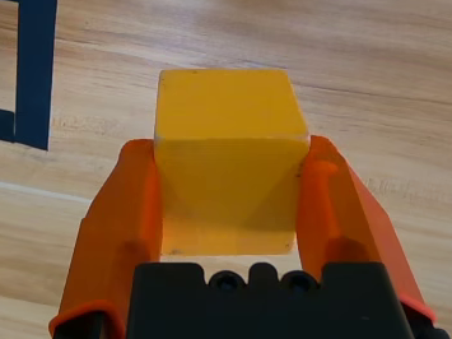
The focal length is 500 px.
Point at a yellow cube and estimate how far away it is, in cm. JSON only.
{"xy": [233, 140], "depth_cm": 12.7}
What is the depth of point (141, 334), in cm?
7.1
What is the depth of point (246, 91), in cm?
14.5
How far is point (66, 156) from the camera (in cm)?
29.0
